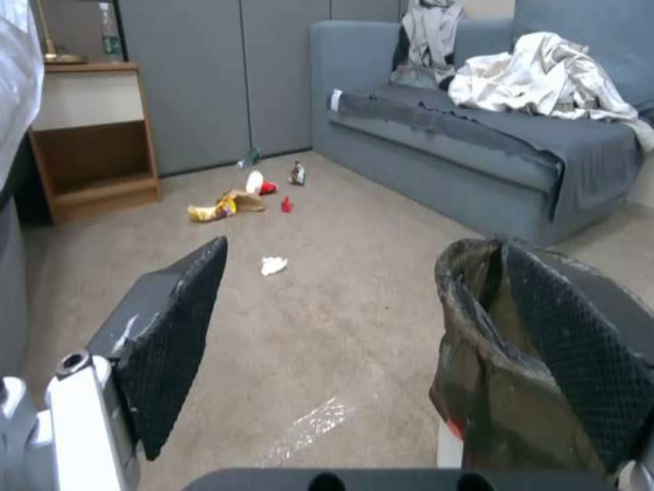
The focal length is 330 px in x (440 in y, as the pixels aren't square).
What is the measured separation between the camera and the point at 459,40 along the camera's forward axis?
1.665 metres

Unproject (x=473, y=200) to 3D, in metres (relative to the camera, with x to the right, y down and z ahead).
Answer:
(0.516, -0.133, 1.153)

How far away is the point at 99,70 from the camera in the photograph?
112.2 cm

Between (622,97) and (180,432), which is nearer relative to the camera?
(180,432)

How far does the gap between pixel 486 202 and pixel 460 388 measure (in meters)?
0.854

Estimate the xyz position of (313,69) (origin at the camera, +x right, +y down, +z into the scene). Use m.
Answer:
(-0.067, -0.748, 1.817)

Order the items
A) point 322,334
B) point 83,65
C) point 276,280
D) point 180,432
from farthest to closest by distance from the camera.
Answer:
point 83,65 > point 276,280 > point 322,334 > point 180,432

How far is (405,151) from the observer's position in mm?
1368

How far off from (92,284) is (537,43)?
1578 millimetres

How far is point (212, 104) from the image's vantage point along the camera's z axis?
65.25 inches

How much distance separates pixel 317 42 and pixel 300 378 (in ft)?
4.819

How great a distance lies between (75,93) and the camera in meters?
1.117

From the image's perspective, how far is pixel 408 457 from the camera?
0.539 meters

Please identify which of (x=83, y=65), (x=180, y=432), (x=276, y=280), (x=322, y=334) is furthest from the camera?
(x=83, y=65)

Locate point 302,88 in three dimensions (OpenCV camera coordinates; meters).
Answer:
(-0.127, -0.689, 1.866)

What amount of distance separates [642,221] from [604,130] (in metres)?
0.385

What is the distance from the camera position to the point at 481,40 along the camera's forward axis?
157.5cm

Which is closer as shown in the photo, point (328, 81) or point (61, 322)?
point (61, 322)

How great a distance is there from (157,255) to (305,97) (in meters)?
1.165

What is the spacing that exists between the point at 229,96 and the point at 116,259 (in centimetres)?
91.8

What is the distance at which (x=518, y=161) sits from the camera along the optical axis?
979mm

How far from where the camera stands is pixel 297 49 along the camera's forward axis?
1.789 m

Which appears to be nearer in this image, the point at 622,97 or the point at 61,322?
the point at 61,322
